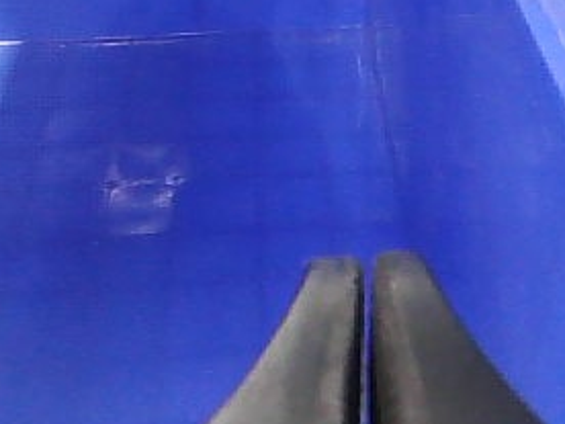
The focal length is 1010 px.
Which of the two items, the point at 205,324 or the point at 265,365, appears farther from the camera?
the point at 205,324

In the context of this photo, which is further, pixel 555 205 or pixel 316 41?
pixel 316 41

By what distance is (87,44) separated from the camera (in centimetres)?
52.9

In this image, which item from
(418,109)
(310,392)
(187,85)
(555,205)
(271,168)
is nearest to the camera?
(310,392)

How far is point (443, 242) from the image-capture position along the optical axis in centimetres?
33.7

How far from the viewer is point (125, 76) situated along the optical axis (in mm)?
505

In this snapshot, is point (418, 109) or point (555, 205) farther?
point (418, 109)

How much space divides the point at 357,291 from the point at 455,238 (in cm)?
21.4

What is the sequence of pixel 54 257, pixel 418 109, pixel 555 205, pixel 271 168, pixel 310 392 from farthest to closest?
1. pixel 271 168
2. pixel 54 257
3. pixel 418 109
4. pixel 555 205
5. pixel 310 392

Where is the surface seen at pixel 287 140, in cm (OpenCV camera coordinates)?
(0.2, -3.2, 46.1)

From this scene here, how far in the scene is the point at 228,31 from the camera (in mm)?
530

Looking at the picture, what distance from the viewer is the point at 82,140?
0.468m

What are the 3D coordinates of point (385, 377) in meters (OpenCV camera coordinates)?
(0.010, 0.016, 0.099)

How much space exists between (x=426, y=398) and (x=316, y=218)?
332 mm

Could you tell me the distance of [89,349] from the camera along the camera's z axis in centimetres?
37.3

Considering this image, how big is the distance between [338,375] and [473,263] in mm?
207

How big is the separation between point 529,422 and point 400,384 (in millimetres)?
13

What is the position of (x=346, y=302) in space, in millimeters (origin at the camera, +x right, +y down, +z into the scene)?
(7, 9, 105)

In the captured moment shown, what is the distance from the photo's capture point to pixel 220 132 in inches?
18.40

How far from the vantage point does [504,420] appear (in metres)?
0.084

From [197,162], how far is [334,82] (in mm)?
85

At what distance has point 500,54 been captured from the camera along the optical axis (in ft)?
0.818
